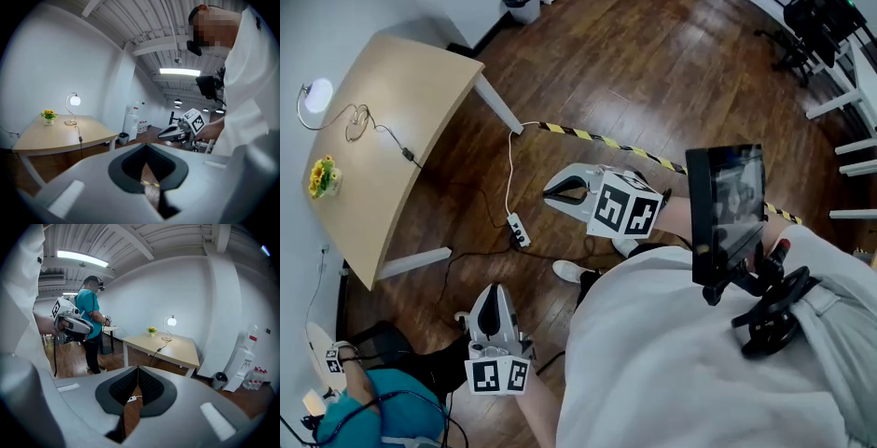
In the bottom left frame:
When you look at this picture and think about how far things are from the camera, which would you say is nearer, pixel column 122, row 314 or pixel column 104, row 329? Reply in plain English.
It looks like pixel column 104, row 329 is nearer.
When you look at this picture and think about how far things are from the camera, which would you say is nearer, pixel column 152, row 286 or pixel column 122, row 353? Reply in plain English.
It looks like pixel column 152, row 286 is nearer.
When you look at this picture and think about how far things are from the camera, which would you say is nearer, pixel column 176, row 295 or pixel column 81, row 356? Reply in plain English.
It looks like pixel column 176, row 295 is nearer.
